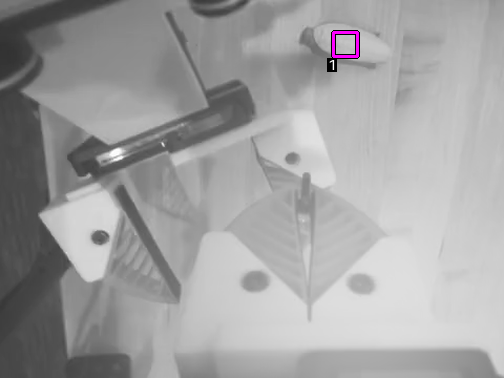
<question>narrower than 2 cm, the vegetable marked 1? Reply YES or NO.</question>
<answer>NO</answer>
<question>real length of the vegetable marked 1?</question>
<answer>Roughly 9.2 cm.</answer>
